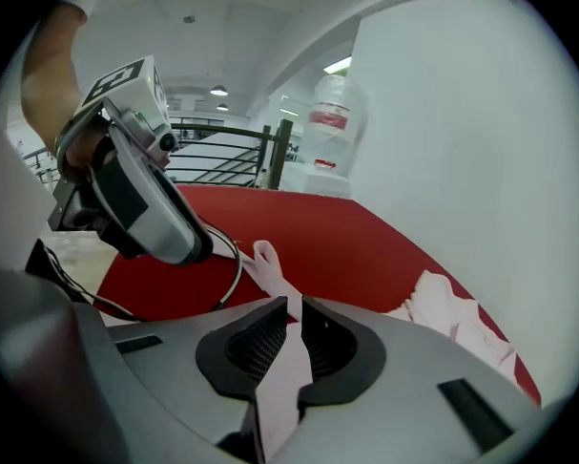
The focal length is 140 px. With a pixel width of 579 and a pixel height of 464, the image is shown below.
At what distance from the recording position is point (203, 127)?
1.375 metres

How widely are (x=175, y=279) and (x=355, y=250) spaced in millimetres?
334

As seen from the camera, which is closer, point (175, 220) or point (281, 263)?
point (175, 220)

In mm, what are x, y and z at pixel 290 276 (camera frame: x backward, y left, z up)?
(-206, -1, -65)

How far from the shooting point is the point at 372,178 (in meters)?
0.596

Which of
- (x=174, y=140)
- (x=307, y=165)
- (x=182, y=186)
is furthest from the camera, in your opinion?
(x=307, y=165)

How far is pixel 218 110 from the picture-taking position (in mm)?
3539

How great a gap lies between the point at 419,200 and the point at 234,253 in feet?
2.025

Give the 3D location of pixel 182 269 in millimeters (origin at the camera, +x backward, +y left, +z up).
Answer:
(-168, 146, -52)

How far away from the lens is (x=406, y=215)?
1.521 ft

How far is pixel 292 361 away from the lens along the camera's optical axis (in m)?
0.106

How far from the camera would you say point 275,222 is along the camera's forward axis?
0.325m

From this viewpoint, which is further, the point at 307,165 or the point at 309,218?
the point at 307,165

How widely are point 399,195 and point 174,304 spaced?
71.6 cm

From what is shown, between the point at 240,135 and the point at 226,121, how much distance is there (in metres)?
3.633

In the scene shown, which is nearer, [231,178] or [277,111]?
[231,178]

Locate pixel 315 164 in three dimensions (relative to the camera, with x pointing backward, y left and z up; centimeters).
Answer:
(-64.0, -12.3, 32.0)

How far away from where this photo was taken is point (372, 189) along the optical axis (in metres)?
0.602

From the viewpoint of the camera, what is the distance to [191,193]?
35.4 cm

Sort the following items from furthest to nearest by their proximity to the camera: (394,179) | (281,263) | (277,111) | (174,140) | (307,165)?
1. (277,111)
2. (307,165)
3. (394,179)
4. (281,263)
5. (174,140)

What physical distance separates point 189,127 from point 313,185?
183.0 cm

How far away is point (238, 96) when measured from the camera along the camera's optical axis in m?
3.466

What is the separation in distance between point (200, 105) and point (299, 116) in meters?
3.216
